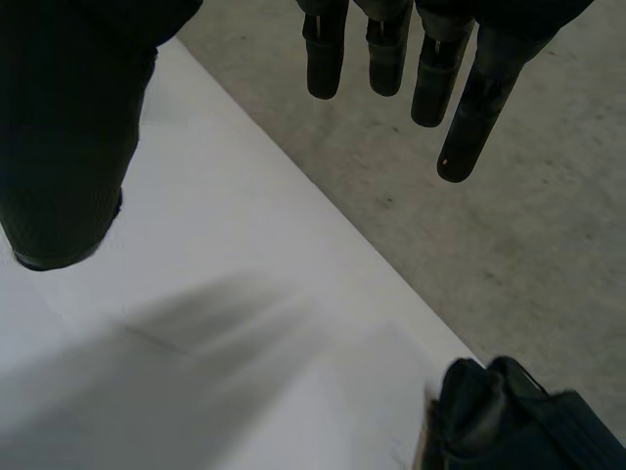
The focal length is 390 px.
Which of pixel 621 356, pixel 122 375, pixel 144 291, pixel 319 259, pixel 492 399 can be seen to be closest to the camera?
pixel 122 375

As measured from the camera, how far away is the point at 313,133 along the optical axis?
70.8 cm

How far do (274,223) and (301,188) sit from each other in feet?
0.627

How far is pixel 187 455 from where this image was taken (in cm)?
18.6

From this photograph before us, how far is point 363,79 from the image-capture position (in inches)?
26.03

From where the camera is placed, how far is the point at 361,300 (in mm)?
466

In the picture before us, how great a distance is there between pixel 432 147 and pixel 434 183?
5.9cm

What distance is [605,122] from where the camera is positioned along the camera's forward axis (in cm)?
53.4

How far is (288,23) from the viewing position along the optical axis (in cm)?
70.5

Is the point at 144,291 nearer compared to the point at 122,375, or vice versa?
the point at 122,375

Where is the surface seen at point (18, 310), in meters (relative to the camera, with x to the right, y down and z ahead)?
(-0.139, 0.038, 0.182)

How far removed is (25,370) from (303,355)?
18.8 centimetres

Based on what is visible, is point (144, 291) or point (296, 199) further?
point (296, 199)

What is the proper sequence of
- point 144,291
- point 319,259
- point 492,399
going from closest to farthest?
point 144,291, point 492,399, point 319,259

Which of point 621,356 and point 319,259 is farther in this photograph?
point 621,356

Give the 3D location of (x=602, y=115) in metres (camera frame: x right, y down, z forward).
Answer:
(0.410, -0.164, 0.535)

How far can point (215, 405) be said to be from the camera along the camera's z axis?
218 millimetres

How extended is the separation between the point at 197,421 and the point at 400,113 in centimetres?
57.3

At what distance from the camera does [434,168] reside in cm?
63.1

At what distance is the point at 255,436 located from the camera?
0.221 m

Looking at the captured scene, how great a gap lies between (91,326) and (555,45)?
0.663 meters

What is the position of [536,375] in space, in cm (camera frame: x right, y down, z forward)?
(35.7, 22.6, 60.0)

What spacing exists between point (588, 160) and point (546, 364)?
0.314 metres
